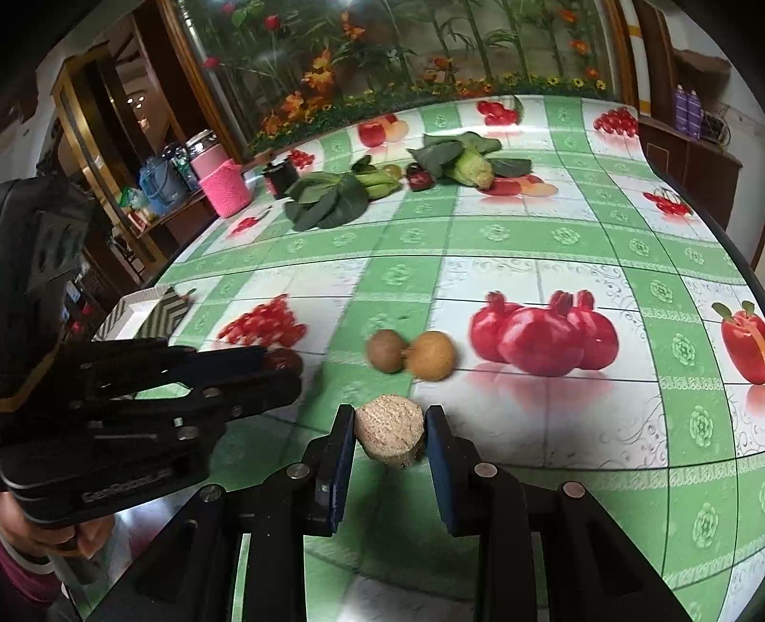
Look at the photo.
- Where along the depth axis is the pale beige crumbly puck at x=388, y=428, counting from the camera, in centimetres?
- Close to 11.1 centimetres.
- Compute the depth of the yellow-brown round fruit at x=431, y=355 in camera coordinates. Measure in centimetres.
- It's roughly 13.4 centimetres from the lens.
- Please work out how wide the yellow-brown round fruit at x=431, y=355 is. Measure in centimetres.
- About 2.4 centimetres.
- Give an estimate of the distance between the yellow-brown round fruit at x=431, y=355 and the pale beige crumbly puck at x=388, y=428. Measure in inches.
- Just about 1.6 inches.
